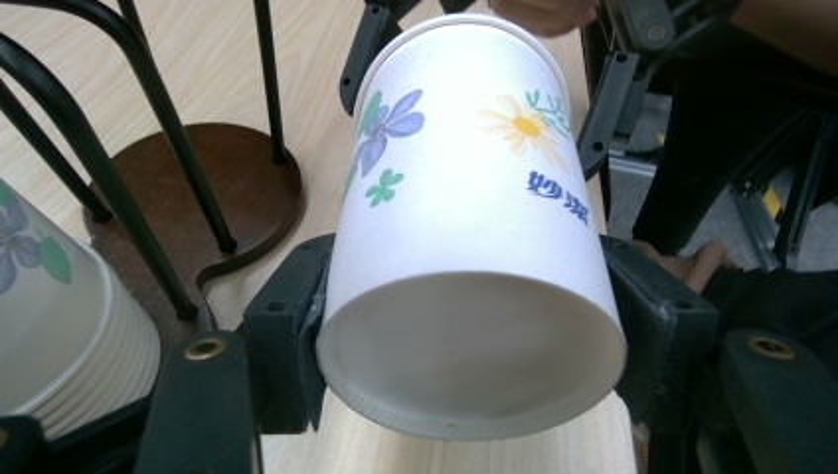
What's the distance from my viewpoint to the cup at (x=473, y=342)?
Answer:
6.7 cm.
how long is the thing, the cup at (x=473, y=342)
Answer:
8.7 cm.
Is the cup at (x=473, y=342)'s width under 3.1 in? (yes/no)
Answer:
Yes.
